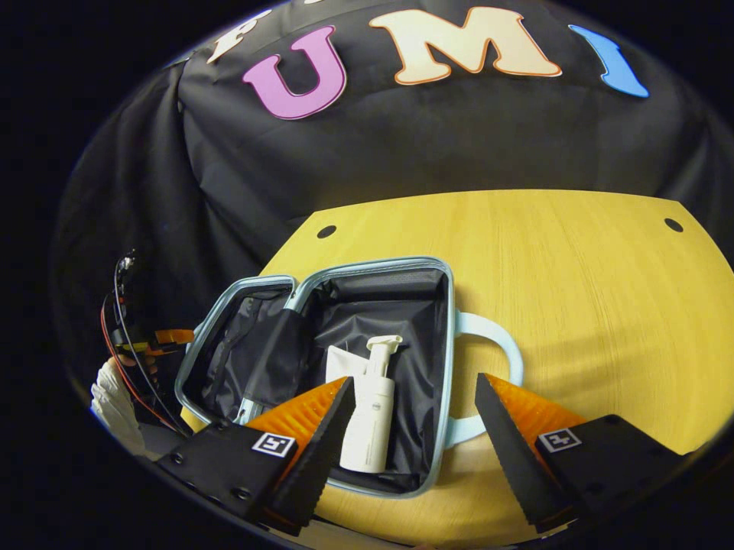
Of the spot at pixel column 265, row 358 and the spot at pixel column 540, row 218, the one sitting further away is the spot at pixel column 540, row 218.
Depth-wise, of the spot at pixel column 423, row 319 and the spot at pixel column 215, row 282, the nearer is the spot at pixel column 423, row 319.
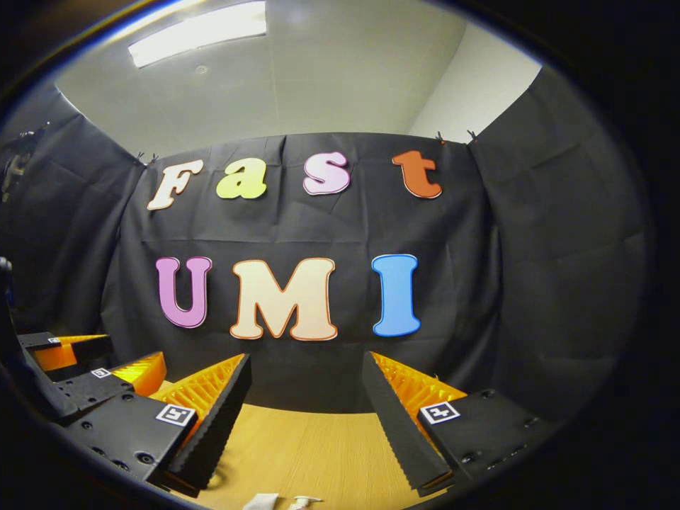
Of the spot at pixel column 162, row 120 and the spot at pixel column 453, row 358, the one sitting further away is the spot at pixel column 162, row 120.
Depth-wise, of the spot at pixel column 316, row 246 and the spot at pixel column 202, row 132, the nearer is the spot at pixel column 316, row 246.
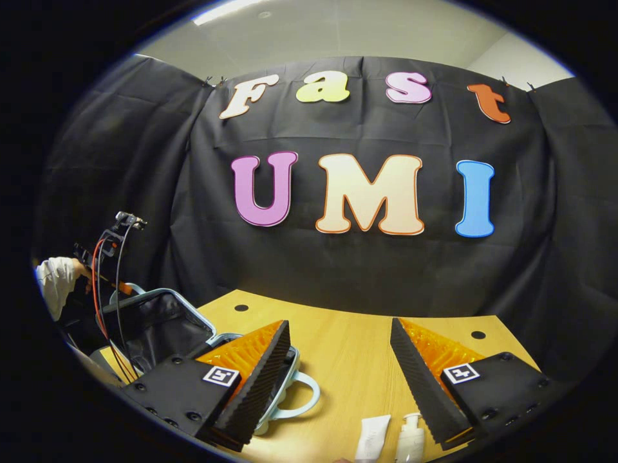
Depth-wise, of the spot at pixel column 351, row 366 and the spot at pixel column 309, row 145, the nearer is the spot at pixel column 351, row 366.
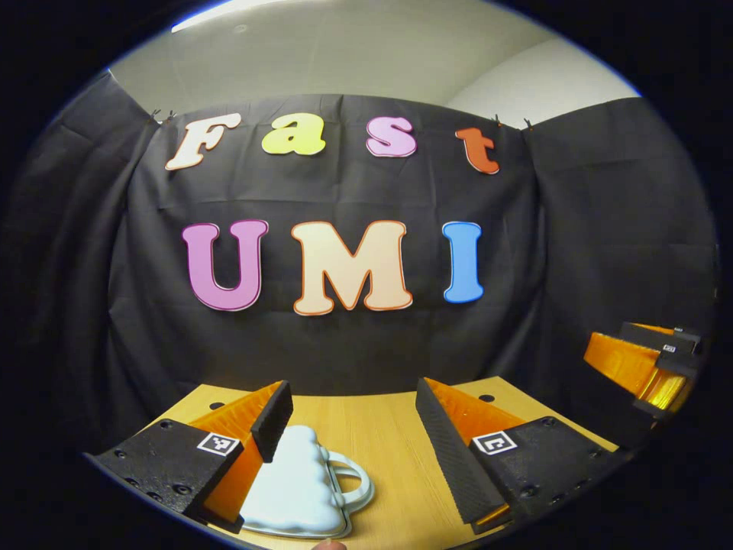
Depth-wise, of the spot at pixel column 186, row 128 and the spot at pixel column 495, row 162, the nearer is the spot at pixel column 186, row 128.
